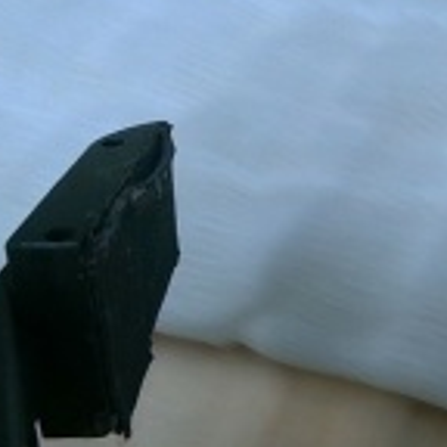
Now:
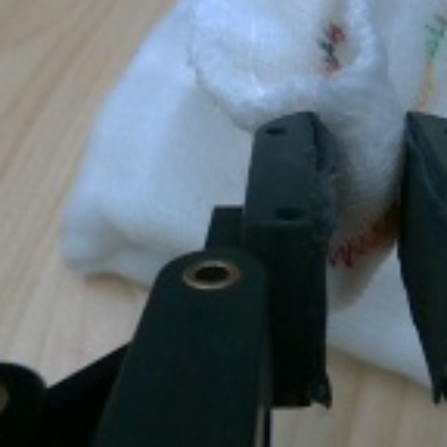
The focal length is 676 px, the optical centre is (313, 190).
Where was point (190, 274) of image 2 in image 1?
on the gripper
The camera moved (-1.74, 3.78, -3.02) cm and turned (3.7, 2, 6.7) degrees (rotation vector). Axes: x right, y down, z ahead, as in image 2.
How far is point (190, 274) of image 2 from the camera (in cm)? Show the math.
Match in image 1: it moves with the camera, so can't triangulate
Depth ≈ 7.3 cm
